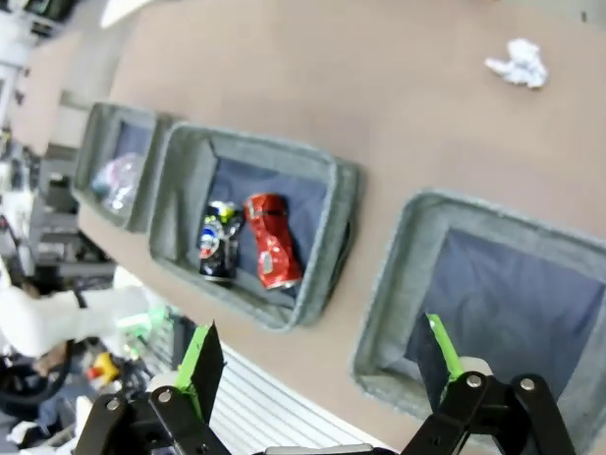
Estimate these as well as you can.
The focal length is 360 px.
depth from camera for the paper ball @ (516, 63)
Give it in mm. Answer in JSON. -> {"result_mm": 326}
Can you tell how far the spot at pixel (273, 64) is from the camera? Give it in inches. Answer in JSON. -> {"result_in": 20.8}
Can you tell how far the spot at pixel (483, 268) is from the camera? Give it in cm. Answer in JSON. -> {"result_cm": 35.8}
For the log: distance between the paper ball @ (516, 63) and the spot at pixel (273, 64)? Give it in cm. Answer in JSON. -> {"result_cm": 35.8}
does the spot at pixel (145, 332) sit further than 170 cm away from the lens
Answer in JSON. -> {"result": false}
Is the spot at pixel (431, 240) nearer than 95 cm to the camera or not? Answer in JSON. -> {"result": true}
